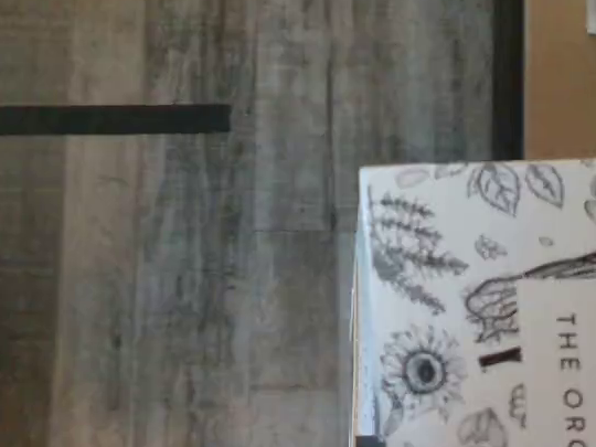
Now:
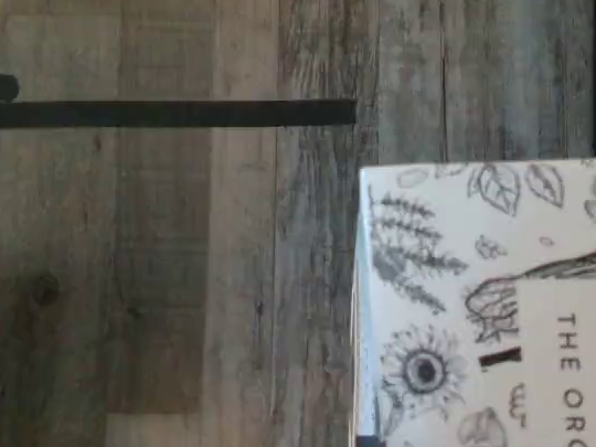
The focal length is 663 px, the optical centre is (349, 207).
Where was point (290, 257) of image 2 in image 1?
[154, 282]
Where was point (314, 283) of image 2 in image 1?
[180, 310]
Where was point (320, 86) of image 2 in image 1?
[191, 90]
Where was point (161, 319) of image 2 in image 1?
[5, 353]
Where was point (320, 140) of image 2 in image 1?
[190, 150]
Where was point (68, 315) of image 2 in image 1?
out of view
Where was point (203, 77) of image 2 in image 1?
[58, 80]
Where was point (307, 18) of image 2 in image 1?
[177, 14]
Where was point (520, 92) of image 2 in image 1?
[414, 97]
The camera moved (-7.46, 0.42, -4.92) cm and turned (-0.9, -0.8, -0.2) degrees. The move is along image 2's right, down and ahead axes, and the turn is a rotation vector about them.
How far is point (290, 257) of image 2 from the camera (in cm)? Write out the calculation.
Same point in image 1: (154, 282)
Lens distortion: small
Corrected for the turn = (154, 282) rotated by (0.9, 0.8, 0.2) degrees = (164, 271)
Disparity in x = 164 − 290 = -126 px
Pixels from centre = 164 − 349 = -185 px
Depth = (focal length × move right − pixels from centre × move ahead) / disparity = (663 × (-7.46) − (-185) × (-4.92)) / (-126) = (-4945.98 − 910.2) / (-126) = -5856.18 / (-126) = 46.5 cm
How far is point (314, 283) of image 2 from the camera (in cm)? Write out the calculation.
Same point in image 1: (180, 310)
Lens distortion: small
Corrected for the turn = (180, 310) rotated by (0.9, 0.8, 0.2) degrees = (190, 298)
Disparity in x = 190 − 314 = -124 px
Pixels from centre = 190 − 349 = -159 px
Depth = (focal length × move right − pixels from centre × move ahead) / disparity = (663 × (-7.46) − (-159) × (-4.92)) / (-124) = (-4945.98 − 782.28) / (-124) = -5728.26 / (-124) = 46.2 cm
